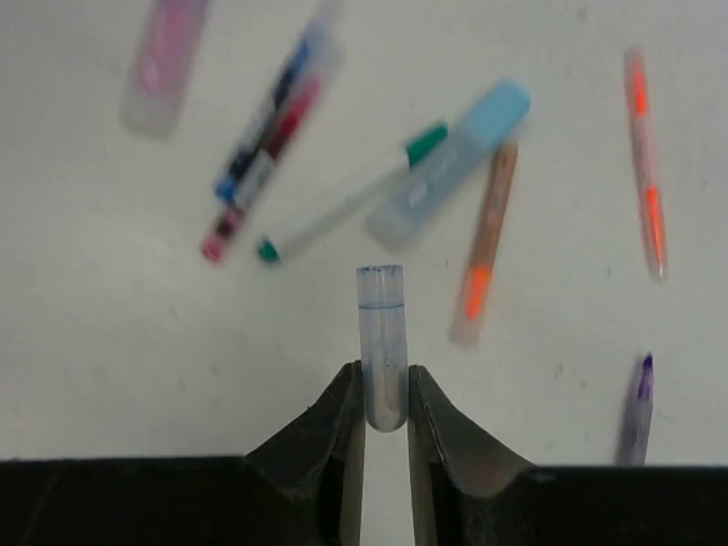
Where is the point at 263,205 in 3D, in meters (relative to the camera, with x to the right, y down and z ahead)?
(-0.051, -0.034, 0.268)

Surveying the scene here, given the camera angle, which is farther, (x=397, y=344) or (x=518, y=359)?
(x=518, y=359)

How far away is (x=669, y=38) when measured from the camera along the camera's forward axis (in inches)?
13.33

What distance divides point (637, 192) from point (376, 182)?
157mm

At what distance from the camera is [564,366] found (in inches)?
10.35

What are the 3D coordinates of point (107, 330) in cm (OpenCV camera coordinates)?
(-11.8, 2.7, 24.2)

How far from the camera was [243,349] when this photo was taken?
246 mm

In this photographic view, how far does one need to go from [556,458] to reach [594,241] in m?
0.122

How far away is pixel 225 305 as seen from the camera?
251mm

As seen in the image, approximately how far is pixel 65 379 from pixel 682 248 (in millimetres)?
332

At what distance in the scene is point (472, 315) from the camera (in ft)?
0.861

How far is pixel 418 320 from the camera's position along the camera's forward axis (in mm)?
260

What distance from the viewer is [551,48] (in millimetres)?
322

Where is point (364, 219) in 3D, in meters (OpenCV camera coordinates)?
(0.001, -0.028, 0.273)

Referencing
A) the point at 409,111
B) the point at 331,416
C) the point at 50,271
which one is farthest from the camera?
the point at 409,111

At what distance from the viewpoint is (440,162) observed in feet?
0.894

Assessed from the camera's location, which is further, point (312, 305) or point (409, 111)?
point (409, 111)

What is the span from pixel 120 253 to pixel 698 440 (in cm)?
31.0

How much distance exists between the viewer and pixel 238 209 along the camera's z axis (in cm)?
26.0

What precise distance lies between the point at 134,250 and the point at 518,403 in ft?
0.665

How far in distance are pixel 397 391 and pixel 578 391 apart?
6.34 inches

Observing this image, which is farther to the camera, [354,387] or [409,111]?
[409,111]

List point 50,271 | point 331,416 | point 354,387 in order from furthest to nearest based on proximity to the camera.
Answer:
point 50,271, point 354,387, point 331,416
